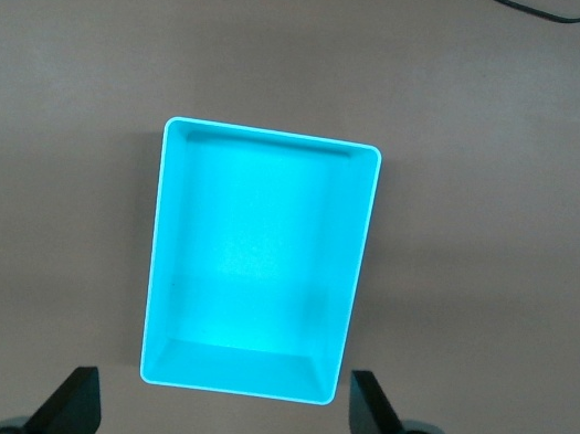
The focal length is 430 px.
Is the turquoise bin seen at 256,256 to the gripper's left or to its right?
right

Estimate how much forward motion is left before the fingertips draw level with the turquoise bin seen at 256,256. [meters] Digits only.
0.418

